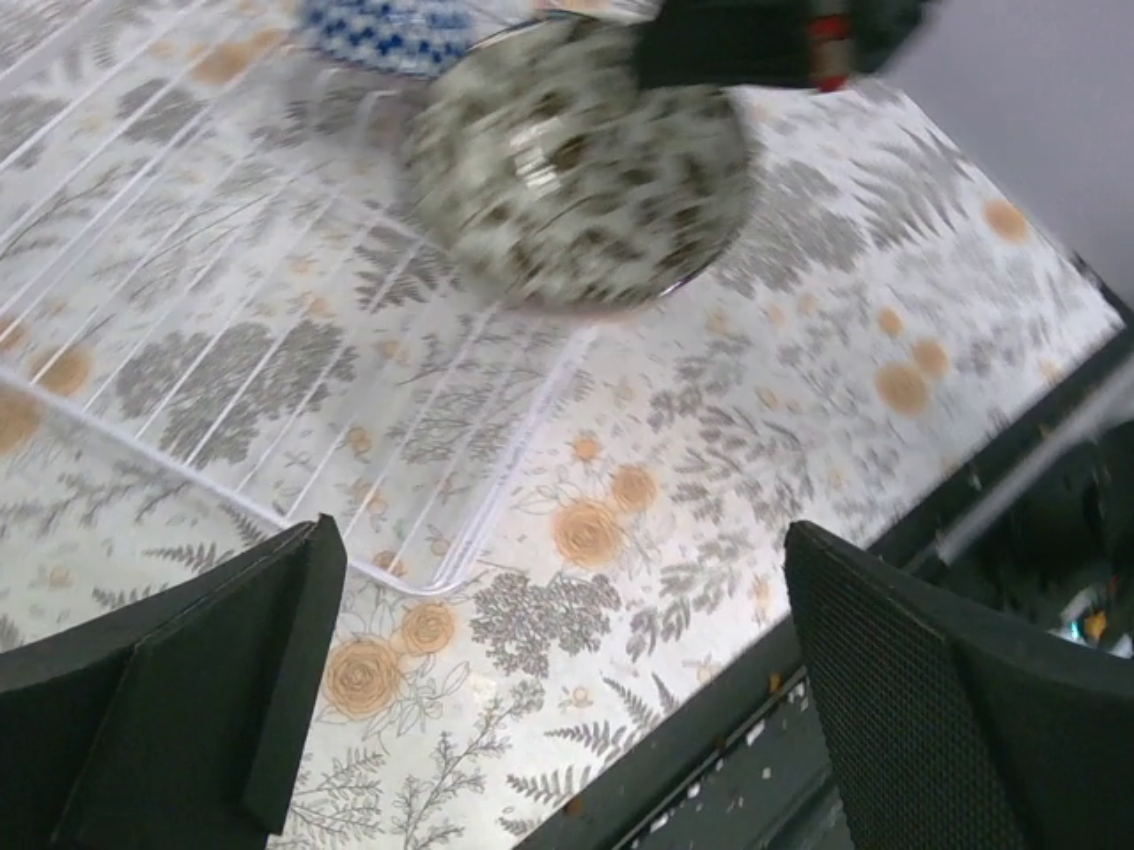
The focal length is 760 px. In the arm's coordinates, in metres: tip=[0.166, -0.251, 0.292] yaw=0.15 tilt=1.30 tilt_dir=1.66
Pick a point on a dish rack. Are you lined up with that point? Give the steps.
Dish rack: pixel (183, 282)
Spot straight below the gripper: (446, 683)
Offset right in the image: about -0.173 m
Offset up in the image: about 0.225 m
Image right, in the arm's axes = (cos(yaw), sin(yaw)) = (cos(0.15), sin(0.15)) = (0.989, 0.149)
Image up, in the arm's axes = (-sin(yaw), cos(yaw)) = (-0.149, 0.989)
Move = offset right * image right + offset up * image up = -0.173 * (0.989, 0.149) + 0.225 * (-0.149, 0.989) = (-0.205, 0.197) m
Target = tip + move = (0.166, -0.251) + (-0.205, 0.197) = (-0.039, -0.054) m
Distance to move = sqrt((-0.205)^2 + 0.197^2) = 0.284 m
Lined up (within 0.02 m)? 0.284 >= 0.02, so no
